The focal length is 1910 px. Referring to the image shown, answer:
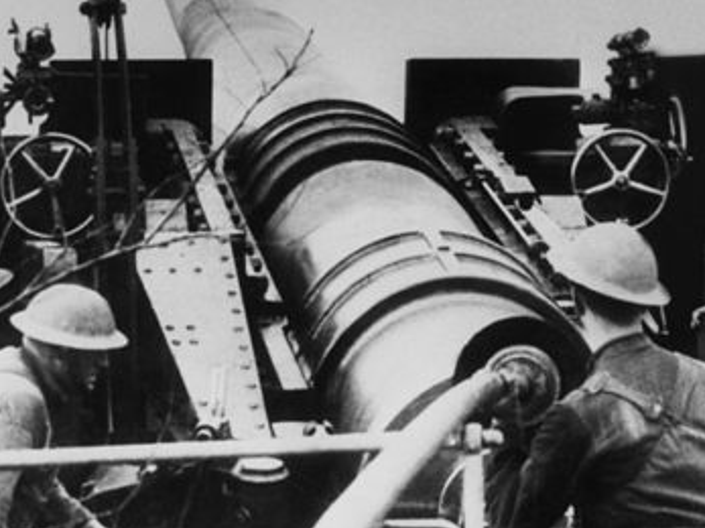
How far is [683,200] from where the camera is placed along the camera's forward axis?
689cm

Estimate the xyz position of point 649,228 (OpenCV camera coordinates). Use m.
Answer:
(1.06, -0.13, 6.78)

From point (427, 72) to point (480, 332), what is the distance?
8.97 feet

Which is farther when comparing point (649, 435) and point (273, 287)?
point (273, 287)

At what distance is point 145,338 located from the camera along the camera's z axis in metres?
6.15

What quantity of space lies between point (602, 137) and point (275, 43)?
1.40m

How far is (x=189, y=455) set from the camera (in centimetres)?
369

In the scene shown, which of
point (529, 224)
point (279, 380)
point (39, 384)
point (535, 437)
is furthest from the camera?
point (529, 224)

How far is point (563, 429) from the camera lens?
371 cm

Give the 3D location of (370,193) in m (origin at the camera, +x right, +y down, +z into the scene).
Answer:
(0.06, -0.23, 6.15)

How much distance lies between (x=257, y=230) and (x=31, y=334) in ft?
5.29

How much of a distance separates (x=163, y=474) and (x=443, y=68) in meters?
2.38

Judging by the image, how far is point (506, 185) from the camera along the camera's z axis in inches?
277

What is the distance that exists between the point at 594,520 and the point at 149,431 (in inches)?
99.6

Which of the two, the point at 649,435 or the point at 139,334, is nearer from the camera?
the point at 649,435

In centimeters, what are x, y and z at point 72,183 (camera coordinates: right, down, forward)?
(-89, -26, 618)

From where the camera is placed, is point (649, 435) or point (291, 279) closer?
point (649, 435)

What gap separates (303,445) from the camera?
3.54m

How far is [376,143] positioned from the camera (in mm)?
6513

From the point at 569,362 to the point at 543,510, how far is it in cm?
128

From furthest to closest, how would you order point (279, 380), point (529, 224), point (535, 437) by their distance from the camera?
point (529, 224) → point (279, 380) → point (535, 437)

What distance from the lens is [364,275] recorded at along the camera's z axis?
560cm

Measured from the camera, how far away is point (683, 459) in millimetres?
3791
